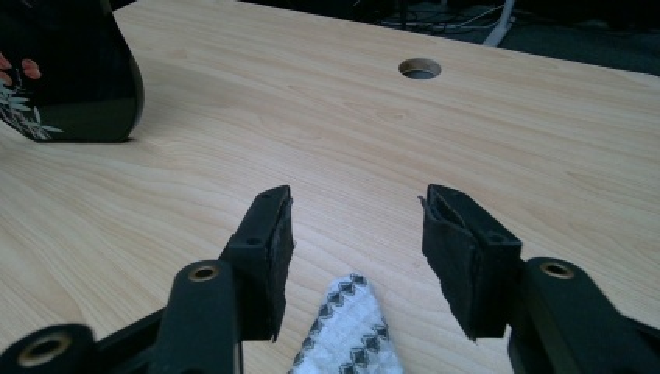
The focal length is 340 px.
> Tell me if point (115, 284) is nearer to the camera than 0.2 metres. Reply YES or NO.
NO
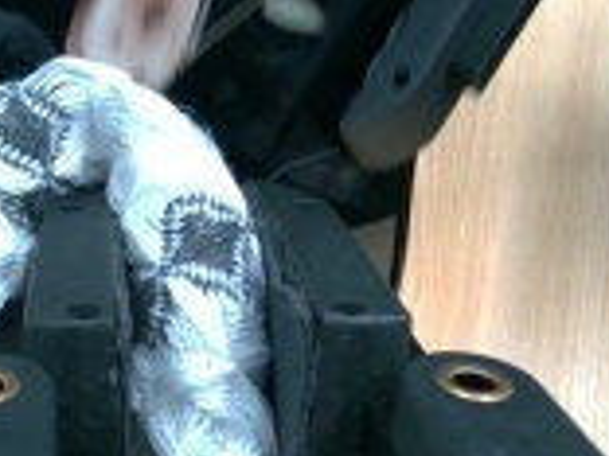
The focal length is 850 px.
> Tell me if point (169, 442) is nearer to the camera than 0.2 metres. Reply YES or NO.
YES
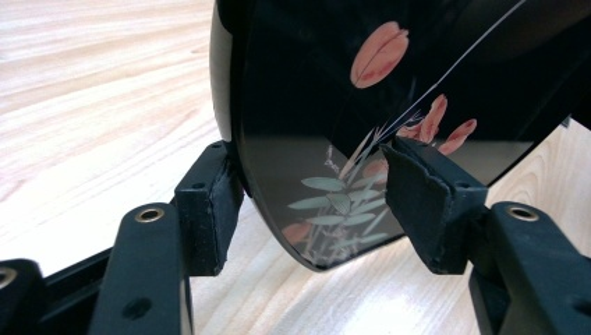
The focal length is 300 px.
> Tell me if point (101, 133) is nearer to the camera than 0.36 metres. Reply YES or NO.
YES
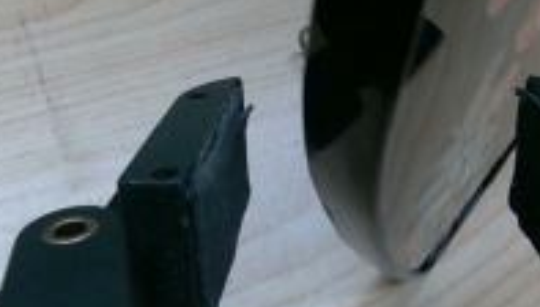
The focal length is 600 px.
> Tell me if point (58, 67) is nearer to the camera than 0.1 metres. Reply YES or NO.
NO
